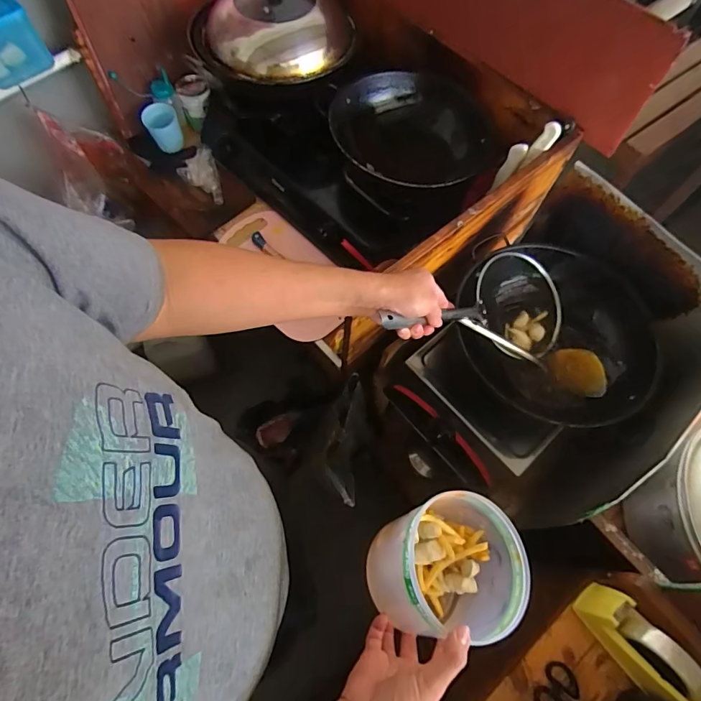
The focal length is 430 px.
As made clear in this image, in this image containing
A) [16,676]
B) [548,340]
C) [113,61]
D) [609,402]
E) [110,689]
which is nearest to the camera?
[16,676]

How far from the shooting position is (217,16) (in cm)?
88.4

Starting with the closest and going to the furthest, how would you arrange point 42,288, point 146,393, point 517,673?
point 42,288, point 146,393, point 517,673

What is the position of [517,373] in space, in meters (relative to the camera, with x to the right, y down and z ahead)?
(0.288, 0.040, 0.744)

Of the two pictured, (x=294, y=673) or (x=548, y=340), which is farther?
(x=294, y=673)

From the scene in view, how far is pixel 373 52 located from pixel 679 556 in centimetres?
100.5

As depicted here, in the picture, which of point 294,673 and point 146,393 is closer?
point 146,393

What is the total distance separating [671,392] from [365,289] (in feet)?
1.884

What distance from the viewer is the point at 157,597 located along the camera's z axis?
0.868 feet

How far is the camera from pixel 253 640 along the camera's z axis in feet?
1.220

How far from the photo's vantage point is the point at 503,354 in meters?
0.746

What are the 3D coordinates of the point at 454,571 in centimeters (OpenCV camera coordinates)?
(13.2, 28.0, 54.7)

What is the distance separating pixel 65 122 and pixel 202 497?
3.634 ft

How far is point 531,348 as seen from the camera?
77.7 centimetres

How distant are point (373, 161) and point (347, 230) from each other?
5.62 inches

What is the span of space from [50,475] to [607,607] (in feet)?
2.247

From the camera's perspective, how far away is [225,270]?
1.488 feet

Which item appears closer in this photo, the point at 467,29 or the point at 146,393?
the point at 146,393

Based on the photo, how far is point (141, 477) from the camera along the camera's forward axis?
0.887 feet

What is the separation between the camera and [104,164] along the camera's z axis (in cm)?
112.2

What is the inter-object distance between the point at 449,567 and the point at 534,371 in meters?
0.355

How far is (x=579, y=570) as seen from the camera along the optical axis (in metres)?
0.694

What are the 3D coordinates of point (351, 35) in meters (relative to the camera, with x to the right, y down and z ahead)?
(0.002, -0.628, 0.859)
